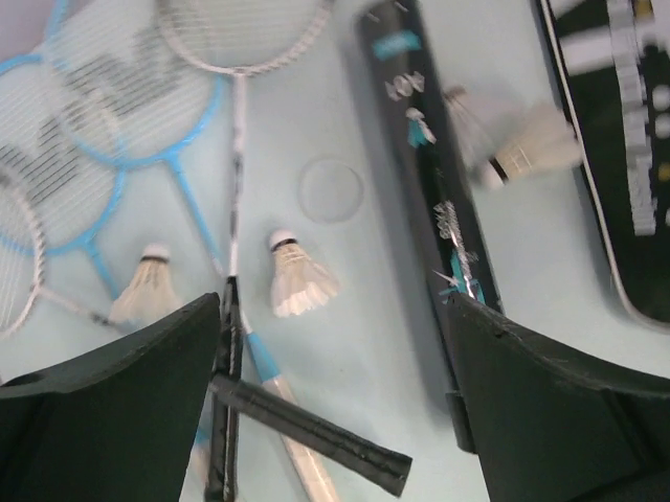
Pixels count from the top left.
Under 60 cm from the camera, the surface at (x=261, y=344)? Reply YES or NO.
YES.
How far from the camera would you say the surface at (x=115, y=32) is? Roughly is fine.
46 cm.
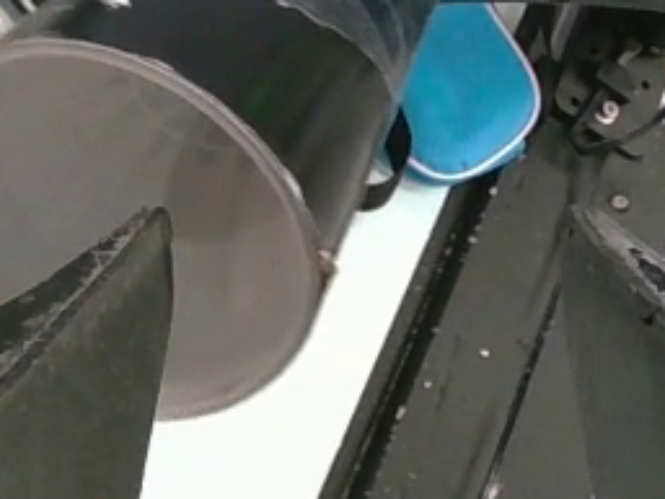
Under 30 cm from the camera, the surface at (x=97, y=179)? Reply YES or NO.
YES.
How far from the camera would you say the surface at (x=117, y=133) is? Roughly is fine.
16 cm.
